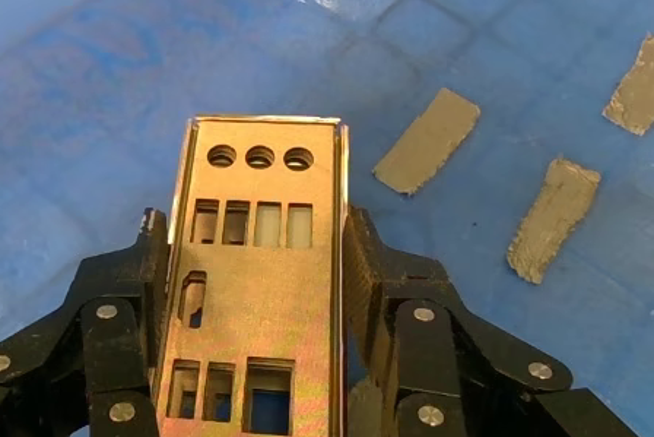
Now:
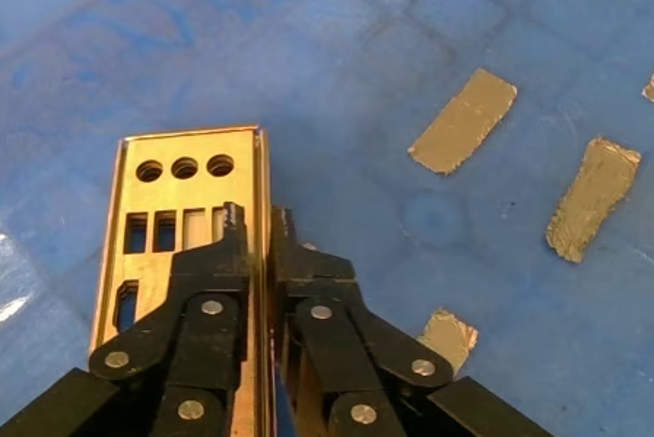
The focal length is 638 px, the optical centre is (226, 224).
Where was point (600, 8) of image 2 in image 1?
[562, 28]
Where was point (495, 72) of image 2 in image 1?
[459, 91]
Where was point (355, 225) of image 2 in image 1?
hidden
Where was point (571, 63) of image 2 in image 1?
[533, 83]
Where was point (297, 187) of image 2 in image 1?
hidden
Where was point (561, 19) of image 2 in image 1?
[524, 39]
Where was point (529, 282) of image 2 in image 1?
[489, 304]
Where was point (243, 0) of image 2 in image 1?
[210, 18]
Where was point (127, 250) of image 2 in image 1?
moved
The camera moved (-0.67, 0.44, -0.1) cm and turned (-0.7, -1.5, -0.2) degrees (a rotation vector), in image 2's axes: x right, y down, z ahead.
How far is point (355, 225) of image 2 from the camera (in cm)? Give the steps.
Same point in image 1: hidden, so can't triangulate
Estimated depth ≈ 20.5 cm
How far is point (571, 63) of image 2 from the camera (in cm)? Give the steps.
Same point in image 1: (533, 83)
Lens distortion: small
With the camera's turn undone = (533, 83) rotated by (0.7, 1.5, 0.2) degrees = (555, 74)
Parallax in x = 555 - 571 = -16 px
Pixels from centre = 555 - 226 = 329 px
Depth = (focal length * move right - pixels from centre * move ahead) / parallax = (638 * (-0.67) - 329 * (-0.1)) / (-16) = (-427.46 - (-32.9)) / (-16) = -394.56 / (-16) = 24.7 cm
